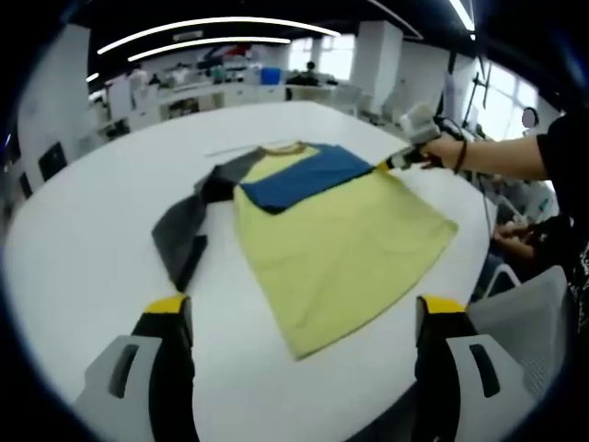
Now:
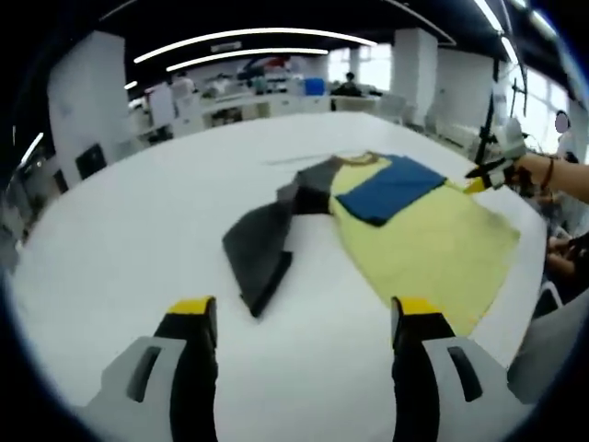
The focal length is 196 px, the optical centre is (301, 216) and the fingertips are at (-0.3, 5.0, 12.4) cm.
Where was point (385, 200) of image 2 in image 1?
[291, 189]
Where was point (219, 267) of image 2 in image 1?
[149, 258]
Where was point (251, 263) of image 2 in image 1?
[173, 253]
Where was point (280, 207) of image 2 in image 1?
[196, 199]
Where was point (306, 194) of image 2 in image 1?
[215, 185]
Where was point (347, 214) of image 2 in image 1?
[248, 202]
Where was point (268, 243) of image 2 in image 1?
[184, 231]
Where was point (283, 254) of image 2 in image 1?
[196, 240]
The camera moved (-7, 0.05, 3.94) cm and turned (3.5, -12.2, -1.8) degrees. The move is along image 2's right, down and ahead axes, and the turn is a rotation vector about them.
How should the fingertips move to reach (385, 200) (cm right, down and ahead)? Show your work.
Match in image 1: (291, 189)
Lens distortion: too large to triangulate
Estimated depth ≈ 30.6 cm
Right of the camera ≈ 13.9 cm
Down from the camera ≈ -2.7 cm
From the fingertips = (right, down, depth) − fingertips = (13.9, -2.7, 30.6) − (-0.3, 5.0, 12.4) = (14.2, -7.7, 18.2) cm
Would the fingertips close on that exact spot? no
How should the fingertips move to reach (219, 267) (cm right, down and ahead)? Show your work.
Match in image 1: (149, 258)
Lens distortion: too large to triangulate
Estimated depth ≈ 21.6 cm
Right of the camera ≈ -10.0 cm
Down from the camera ≈ 6.2 cm
From the fingertips = (right, down, depth) − fingertips = (-10.0, 6.2, 21.6) − (-0.3, 5.0, 12.4) = (-9.7, 1.2, 9.2) cm
Would the fingertips close on that exact spot? no
